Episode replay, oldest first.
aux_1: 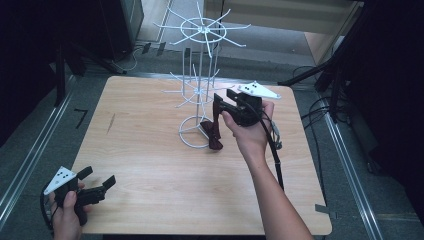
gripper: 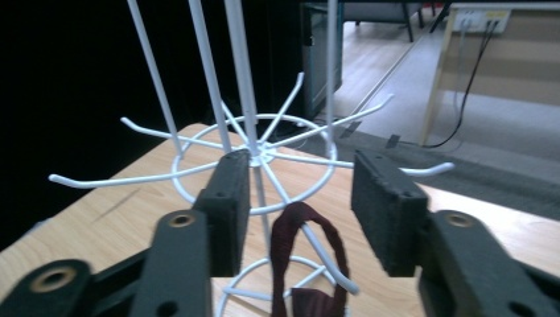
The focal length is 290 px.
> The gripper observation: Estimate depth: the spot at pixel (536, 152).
1.38 m
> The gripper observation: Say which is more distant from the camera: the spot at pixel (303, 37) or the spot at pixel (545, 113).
the spot at pixel (545, 113)
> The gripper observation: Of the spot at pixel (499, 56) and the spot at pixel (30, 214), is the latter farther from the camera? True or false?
false
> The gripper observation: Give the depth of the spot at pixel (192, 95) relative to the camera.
1.24 m
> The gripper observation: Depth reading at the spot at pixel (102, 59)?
0.86 m
